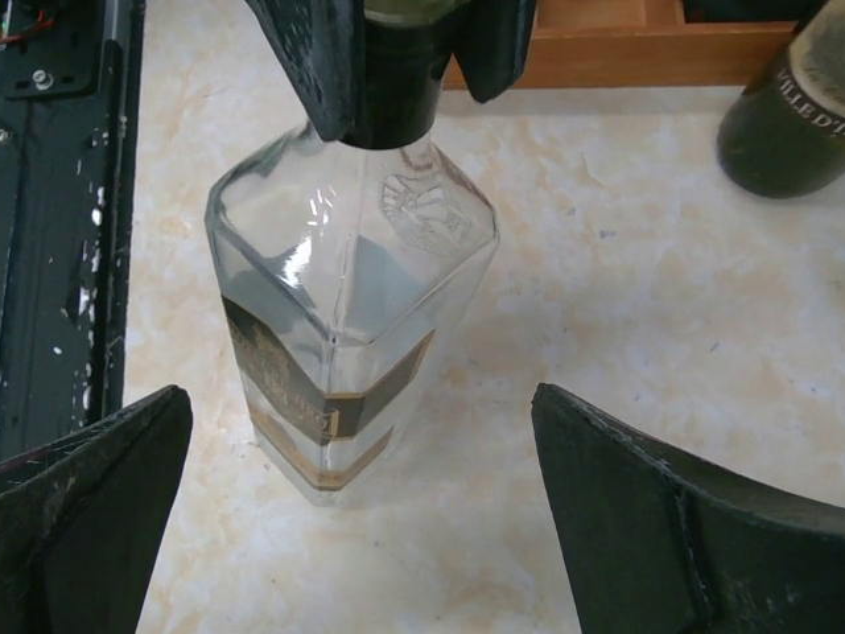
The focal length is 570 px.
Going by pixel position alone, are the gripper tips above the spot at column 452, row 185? No
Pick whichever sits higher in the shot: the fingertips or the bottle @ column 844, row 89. The bottle @ column 844, row 89
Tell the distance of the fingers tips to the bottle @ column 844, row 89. About 275 millimeters
